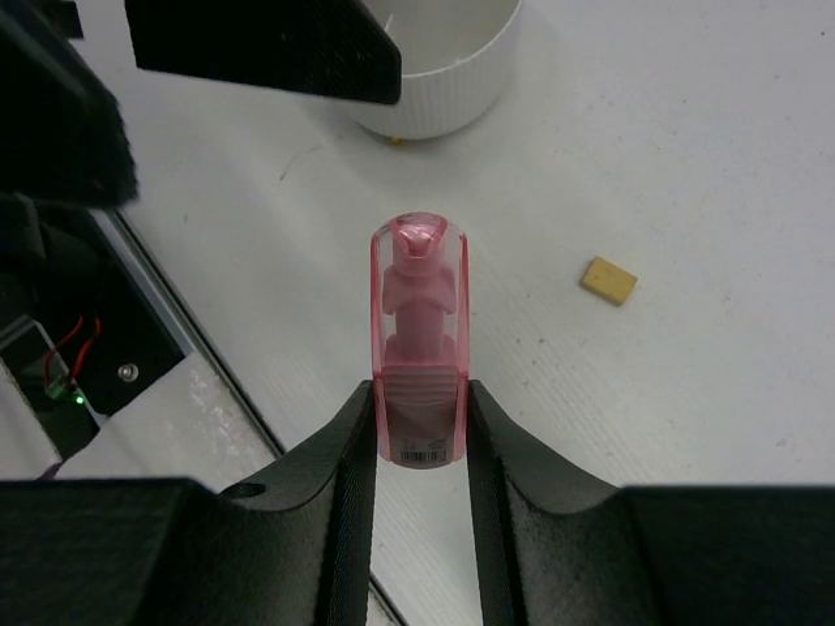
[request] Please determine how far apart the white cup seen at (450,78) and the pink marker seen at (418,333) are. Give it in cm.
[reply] 23.5 centimetres
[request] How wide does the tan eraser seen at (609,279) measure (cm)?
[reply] 2.4 centimetres
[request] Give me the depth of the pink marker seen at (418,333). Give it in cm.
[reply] 12.2 centimetres
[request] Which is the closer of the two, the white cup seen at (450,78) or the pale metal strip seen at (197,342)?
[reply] the white cup
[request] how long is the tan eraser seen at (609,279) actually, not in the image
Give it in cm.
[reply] 3.5 centimetres
